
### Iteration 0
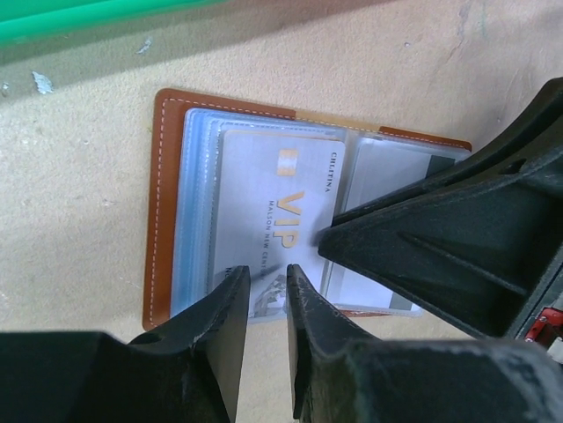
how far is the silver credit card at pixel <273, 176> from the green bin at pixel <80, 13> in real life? Taking depth into account, the green bin at pixel <80, 13> and the silver credit card at pixel <273, 176> are 0.081 meters apart.

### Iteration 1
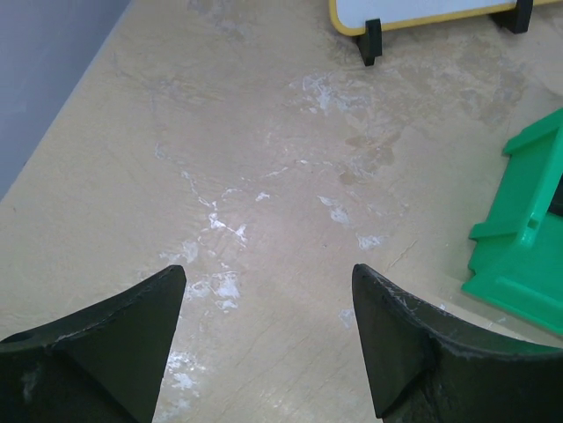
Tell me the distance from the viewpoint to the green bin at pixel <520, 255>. The camera sees the green bin at pixel <520, 255> at a depth of 0.241 meters.
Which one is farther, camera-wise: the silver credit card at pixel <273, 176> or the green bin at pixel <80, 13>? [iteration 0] Looking at the silver credit card at pixel <273, 176> and the green bin at pixel <80, 13>, the one further back is the silver credit card.
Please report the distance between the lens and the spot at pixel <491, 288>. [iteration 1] The depth at the spot at pixel <491, 288> is 0.269 meters.
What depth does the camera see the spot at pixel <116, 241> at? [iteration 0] In camera coordinates, the spot at pixel <116, 241> has a depth of 0.141 meters.
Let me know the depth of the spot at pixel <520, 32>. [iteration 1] The distance between the camera and the spot at pixel <520, 32> comes out to 0.321 meters.
